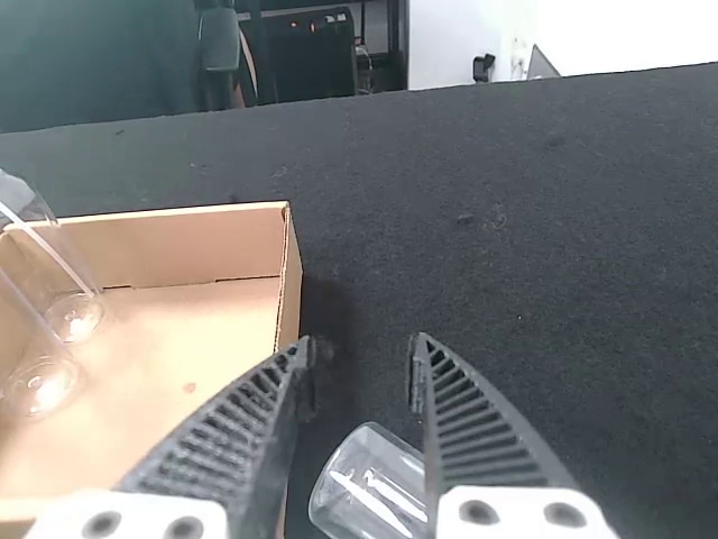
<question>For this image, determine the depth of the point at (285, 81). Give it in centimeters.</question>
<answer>159.2 cm or so.</answer>
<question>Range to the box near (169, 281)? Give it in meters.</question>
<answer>I'd say 0.292 m.</answer>
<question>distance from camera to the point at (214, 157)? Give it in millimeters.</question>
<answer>The point at (214, 157) sits about 390 mm away.</answer>
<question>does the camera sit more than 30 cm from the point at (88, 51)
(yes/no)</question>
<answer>Yes.</answer>
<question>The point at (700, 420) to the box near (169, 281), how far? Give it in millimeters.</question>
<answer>Around 268 mm.</answer>
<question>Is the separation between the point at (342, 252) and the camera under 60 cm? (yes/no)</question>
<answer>Yes.</answer>
